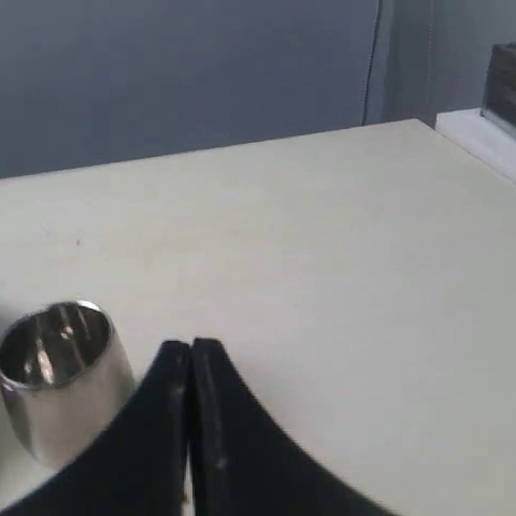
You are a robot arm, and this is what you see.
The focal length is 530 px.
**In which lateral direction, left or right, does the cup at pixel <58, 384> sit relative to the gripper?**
left

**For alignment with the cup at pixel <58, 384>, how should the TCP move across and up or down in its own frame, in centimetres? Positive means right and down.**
-6.7, 9.4

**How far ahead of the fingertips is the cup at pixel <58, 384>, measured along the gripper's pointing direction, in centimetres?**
12.7

